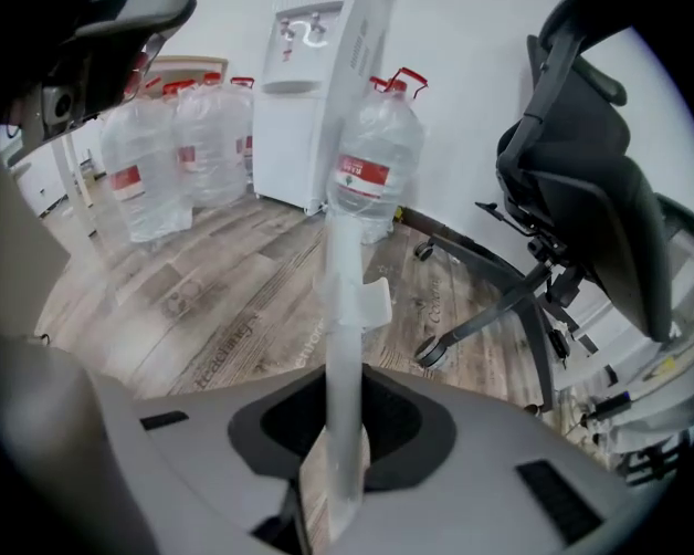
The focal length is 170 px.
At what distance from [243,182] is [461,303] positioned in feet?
3.072

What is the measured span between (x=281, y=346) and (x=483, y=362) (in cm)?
48.2

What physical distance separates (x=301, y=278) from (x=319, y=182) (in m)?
0.367

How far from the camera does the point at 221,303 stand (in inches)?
11.83

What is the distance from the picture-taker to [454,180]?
1.816 feet

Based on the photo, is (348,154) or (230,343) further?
(348,154)

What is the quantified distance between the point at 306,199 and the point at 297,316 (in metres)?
0.435

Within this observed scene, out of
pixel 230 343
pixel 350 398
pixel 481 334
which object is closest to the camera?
pixel 350 398

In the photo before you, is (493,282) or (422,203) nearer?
(493,282)

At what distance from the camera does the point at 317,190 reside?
55.9 centimetres

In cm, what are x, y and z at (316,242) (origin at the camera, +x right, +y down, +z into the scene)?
(-9.3, -10.7, 50.2)

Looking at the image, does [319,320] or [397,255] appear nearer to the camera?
[319,320]

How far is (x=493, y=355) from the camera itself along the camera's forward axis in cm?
34.6

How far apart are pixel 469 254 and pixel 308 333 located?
0.498m

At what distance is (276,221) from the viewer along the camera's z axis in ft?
1.756

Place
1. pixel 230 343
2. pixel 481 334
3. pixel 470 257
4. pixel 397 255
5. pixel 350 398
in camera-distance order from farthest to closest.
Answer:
pixel 397 255, pixel 470 257, pixel 481 334, pixel 230 343, pixel 350 398

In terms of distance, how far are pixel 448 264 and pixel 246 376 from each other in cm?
70.9

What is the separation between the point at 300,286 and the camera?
0.377 meters

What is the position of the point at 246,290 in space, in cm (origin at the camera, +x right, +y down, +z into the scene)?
(-22.1, 2.7, 33.7)

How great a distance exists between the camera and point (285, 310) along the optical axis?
33.0 centimetres

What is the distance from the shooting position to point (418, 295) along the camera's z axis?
0.440 m

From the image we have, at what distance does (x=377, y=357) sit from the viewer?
301 mm

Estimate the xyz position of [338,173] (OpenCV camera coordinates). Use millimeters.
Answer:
(-26, -328, 475)
